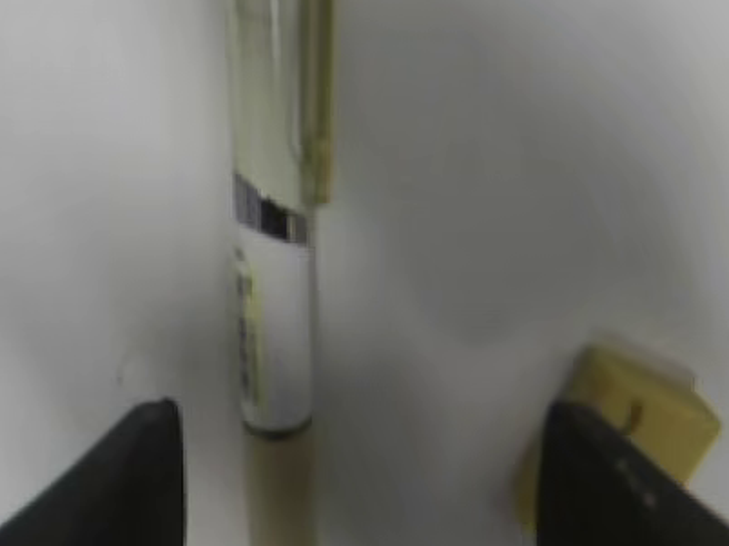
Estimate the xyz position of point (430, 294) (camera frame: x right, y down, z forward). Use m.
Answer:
(0.011, 0.003, 0.144)

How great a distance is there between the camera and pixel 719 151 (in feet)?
0.445

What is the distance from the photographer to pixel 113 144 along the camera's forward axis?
0.135 m

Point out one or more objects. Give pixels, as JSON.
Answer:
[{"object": "pen", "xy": [269, 352]}, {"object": "eraser", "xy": [628, 425]}]

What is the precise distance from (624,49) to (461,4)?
0.025 meters

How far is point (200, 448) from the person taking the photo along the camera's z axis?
15.4cm

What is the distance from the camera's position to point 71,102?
0.133m

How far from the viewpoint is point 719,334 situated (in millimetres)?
146

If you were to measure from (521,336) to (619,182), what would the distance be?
1.14 inches

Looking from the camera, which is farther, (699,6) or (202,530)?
(202,530)

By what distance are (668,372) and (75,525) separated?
99 millimetres

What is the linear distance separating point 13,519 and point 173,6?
0.246 ft

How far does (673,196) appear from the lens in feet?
0.453

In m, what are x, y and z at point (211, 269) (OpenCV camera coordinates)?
(-0.025, -0.001, 0.143)

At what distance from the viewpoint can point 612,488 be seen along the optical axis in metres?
0.096

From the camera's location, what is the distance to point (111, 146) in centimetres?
13.5
